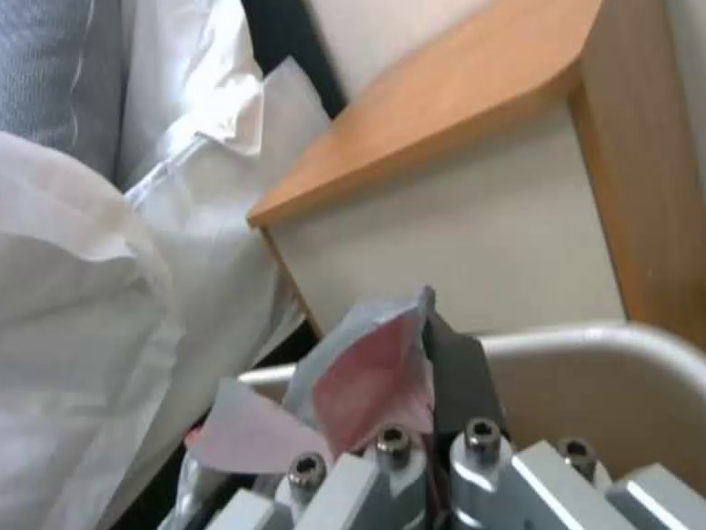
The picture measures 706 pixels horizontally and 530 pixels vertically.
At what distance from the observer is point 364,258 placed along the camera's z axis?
46.4 cm

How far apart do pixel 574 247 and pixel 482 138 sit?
0.309 feet

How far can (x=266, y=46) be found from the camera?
76.5 cm

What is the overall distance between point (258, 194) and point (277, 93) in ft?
0.46

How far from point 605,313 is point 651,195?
10.2cm

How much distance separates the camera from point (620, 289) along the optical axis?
1.048 ft

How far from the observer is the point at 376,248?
0.45 metres

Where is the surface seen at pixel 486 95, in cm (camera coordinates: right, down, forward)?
(9.4, -8.9, 30.7)

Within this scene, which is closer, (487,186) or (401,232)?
(487,186)

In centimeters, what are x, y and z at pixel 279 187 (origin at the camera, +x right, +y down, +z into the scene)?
(-8.6, -6.8, 53.5)

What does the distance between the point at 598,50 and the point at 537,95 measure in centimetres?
6.7

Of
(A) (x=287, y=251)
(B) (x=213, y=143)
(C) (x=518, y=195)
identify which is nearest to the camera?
(C) (x=518, y=195)

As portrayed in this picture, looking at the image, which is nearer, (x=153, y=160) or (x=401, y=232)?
(x=401, y=232)

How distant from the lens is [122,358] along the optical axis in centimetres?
44.2

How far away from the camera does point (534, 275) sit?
0.35 m

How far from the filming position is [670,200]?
1.371ft

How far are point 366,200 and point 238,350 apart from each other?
0.838 feet

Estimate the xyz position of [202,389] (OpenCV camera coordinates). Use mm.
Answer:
(-176, 110, 529)

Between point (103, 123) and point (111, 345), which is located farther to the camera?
point (103, 123)

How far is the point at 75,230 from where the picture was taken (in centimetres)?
38.5

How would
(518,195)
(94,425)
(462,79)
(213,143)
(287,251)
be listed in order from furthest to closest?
(213,143) > (287,251) > (94,425) > (462,79) > (518,195)

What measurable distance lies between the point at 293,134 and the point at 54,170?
0.36 meters

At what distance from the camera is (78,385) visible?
1.391 feet
